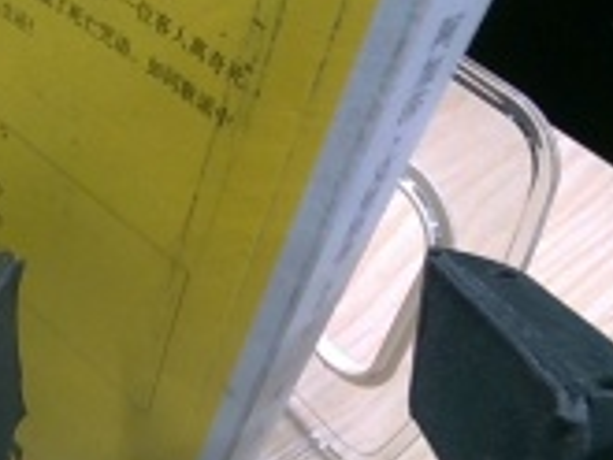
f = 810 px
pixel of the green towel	not visible
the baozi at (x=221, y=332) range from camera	not in this picture
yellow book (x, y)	(x=98, y=165)
